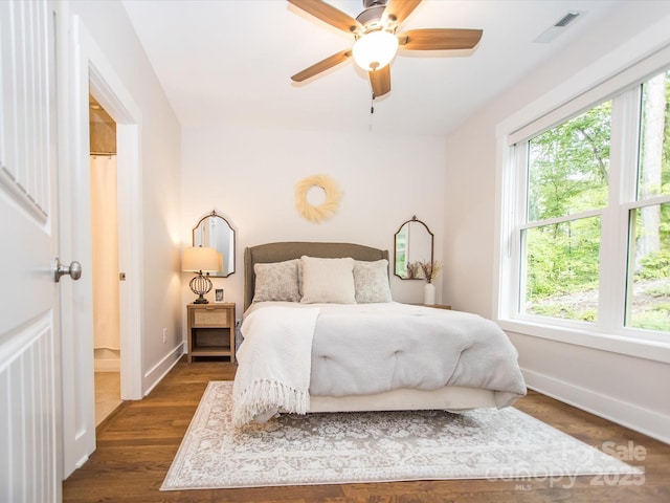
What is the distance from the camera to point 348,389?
188 centimetres

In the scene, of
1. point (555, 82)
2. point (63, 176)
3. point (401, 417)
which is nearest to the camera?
point (63, 176)

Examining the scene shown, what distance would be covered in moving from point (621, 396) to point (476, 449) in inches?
42.5

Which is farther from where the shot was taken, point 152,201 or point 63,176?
point 152,201

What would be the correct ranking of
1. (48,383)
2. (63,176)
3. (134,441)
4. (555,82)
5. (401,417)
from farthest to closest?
(555,82) > (401,417) > (134,441) > (63,176) > (48,383)

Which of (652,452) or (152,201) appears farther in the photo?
(152,201)

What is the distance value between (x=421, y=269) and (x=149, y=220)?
303 centimetres

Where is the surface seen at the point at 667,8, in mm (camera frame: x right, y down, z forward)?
(1821, -1328, 1869)

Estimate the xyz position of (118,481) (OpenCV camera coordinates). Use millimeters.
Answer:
(-938, 997, 1480)

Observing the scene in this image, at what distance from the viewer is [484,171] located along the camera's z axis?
351 cm

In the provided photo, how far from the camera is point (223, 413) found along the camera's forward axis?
220 centimetres

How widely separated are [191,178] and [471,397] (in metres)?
3.57

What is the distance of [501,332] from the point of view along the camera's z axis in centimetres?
207

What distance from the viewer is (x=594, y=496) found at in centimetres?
144

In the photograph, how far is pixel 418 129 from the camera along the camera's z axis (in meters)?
4.09

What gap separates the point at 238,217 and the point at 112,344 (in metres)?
1.78

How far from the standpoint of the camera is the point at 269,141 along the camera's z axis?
13.4 feet

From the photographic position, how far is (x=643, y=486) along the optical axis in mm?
1500

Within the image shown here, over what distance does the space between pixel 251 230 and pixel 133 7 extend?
2289 mm

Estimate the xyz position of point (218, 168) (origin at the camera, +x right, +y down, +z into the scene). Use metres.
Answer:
(-1.37, -0.97, 3.99)

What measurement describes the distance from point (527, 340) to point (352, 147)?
2803 millimetres

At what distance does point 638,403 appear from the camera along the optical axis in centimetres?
201

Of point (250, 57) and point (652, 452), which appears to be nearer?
point (652, 452)
